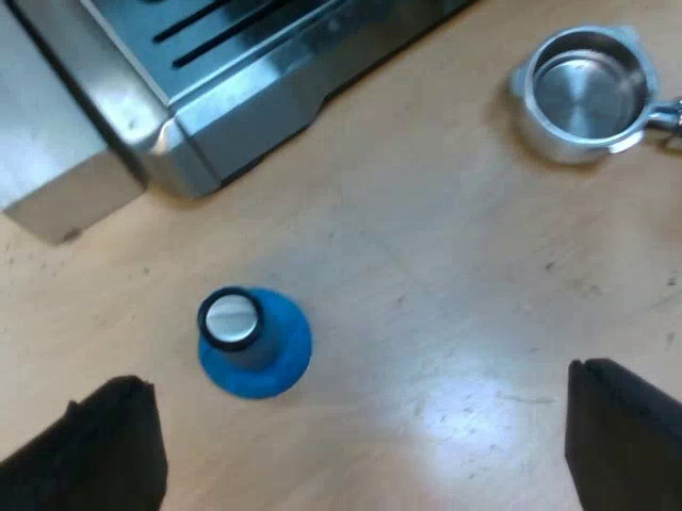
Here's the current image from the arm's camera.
**Question:** Give me the range from the camera to the espresso machine at pixel (245, 76). In centimeters, please. Roughly is fine. Just the number.
**Answer:** 28

**Question:** I'd like the distance from the camera to the metal holder at pixel (588, 94). In centimeters, please. Roughly is fine. Just the number.
**Answer:** 32

**Question:** What's the camera's distance to the table at pixel (457, 287) (centimeters)? Roughly is fine. Just the number.
**Answer:** 31

**Question:** Range to the spot at pixel (377, 205) (centimeters)? Roughly is fine. Just the number.
**Answer:** 32

**Question:** Which sits in front relative to the camera, the spot at pixel (528, 153) or the spot at pixel (65, 157)?
**Answer:** spot at pixel (65, 157)

**Question:** Depth reading at the spot at pixel (103, 238) (centimeters)? Roughly is fine. Just the number.
**Answer:** 31

**Question:** Tell me the distance between the camera and the spot at pixel (260, 106). In centimeters, please. Roughly is fine. Just the number.
**Answer:** 28

